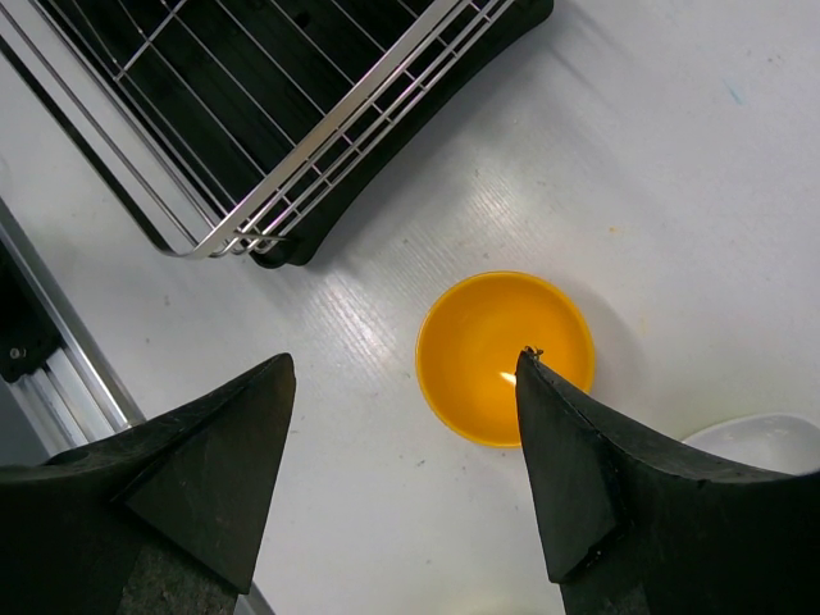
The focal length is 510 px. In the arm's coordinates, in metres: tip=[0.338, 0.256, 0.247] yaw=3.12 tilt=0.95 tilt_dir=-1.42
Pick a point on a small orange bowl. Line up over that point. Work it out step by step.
Small orange bowl: pixel (500, 313)
Going straight down, the gripper lands at: (487, 348)
Gap right in the picture ≈ 0.009 m
Gap up in the picture ≈ 0.024 m
Picture right, in the arm's axes = (cos(yaw), sin(yaw)) = (cos(3.12), sin(3.12)) = (-1.000, 0.022)
Picture up, in the arm's axes = (-sin(yaw), cos(yaw)) = (-0.022, -1.000)
Move = gap right · picture right + gap up · picture up = 0.009 · (-1.000, 0.022) + 0.024 · (-0.022, -1.000) = (-0.010, -0.024) m
New position = tip + move = (0.338, 0.256) + (-0.010, -0.024) = (0.328, 0.232) m
Distance to move = √((-0.010)² + (-0.024)²) = 0.026 m
Lined up before moving (within 0.02 m)? 0.026 ≥ 0.02, so no
